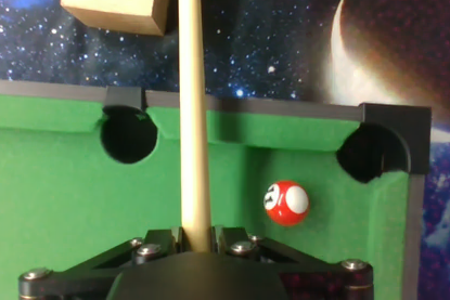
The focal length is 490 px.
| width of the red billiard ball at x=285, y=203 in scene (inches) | 1 |
